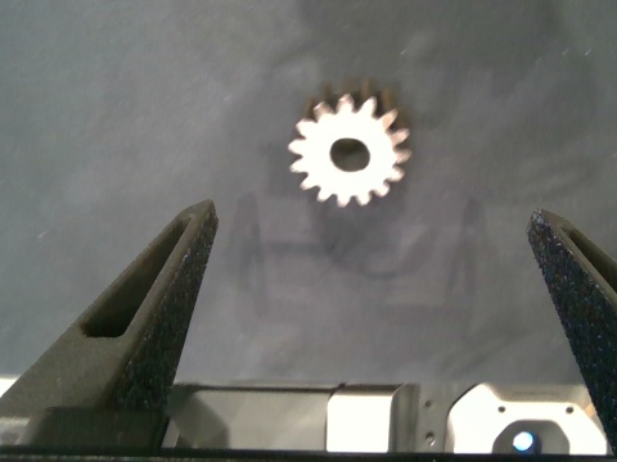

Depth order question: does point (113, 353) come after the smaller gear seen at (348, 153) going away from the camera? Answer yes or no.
No
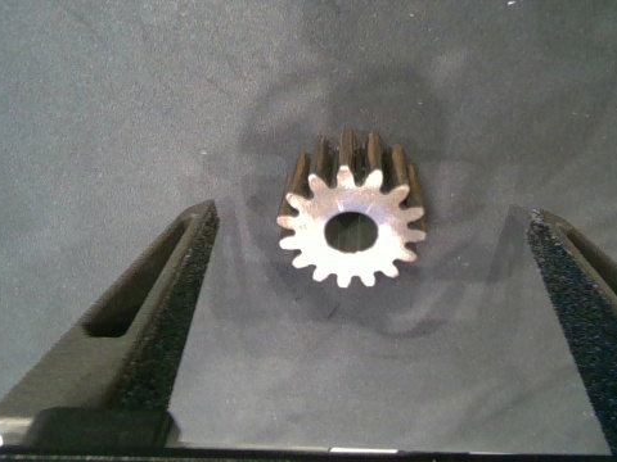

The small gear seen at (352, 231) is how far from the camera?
Its depth is about 12.3cm.
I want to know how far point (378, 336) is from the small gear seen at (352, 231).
roughly 7.4cm
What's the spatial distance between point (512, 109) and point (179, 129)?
Approximately 9.9cm.
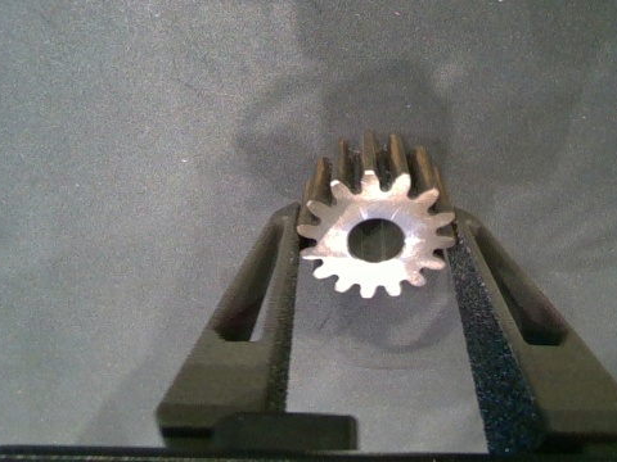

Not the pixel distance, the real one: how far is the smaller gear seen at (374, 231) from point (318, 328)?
I get 6.7cm.
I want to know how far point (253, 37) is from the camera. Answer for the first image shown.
14.7cm or so.
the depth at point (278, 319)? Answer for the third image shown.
Approximately 8.2cm.
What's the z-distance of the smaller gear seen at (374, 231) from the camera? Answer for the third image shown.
11.4cm.
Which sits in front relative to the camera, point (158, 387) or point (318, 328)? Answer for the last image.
That's point (318, 328).
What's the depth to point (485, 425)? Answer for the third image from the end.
Around 35.9cm.
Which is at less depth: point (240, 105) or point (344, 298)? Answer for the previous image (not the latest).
Point (240, 105) is closer.
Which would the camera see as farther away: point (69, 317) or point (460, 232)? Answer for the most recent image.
It would be point (69, 317).
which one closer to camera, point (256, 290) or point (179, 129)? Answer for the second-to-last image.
It looks like point (179, 129) is nearer.
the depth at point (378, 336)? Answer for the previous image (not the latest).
The camera is 17.9cm from point (378, 336).
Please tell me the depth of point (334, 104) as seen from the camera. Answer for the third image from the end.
I'd say 15.8cm.
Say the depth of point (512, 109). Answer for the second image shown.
The camera is 11.6cm from point (512, 109).
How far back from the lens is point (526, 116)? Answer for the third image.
Point (526, 116) sits about 11.1cm away.
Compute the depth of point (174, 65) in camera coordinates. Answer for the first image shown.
Close to 15.4cm.
